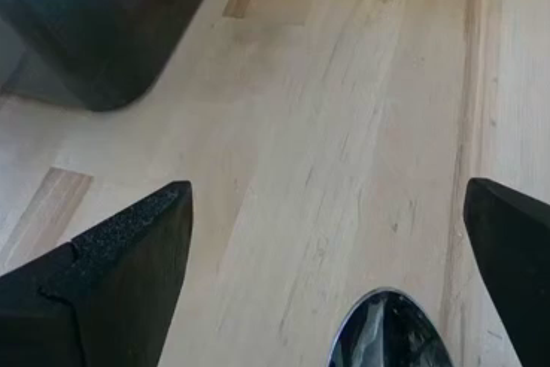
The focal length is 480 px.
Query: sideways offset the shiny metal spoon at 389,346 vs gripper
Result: Right by 18 millimeters.
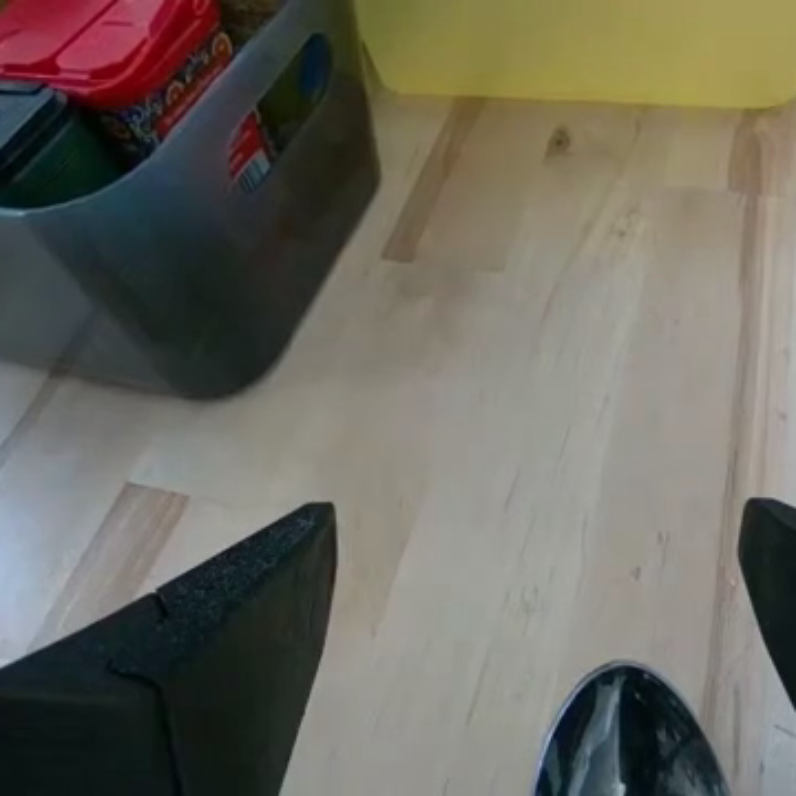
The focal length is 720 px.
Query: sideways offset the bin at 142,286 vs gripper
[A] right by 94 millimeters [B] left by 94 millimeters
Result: B
